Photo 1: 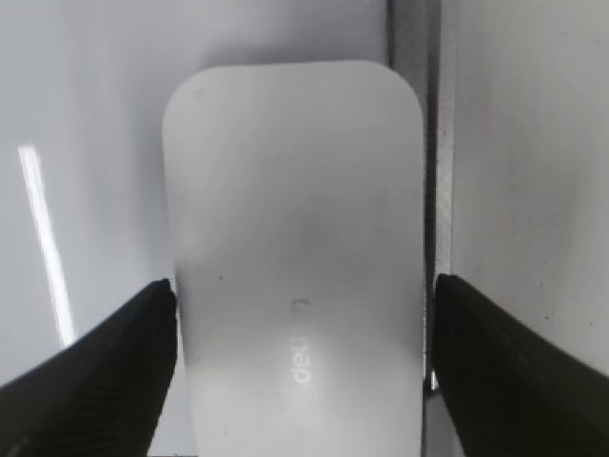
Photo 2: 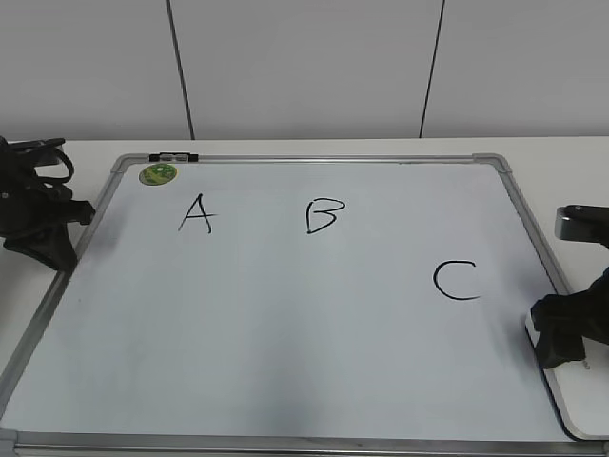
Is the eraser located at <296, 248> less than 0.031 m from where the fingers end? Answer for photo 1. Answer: yes
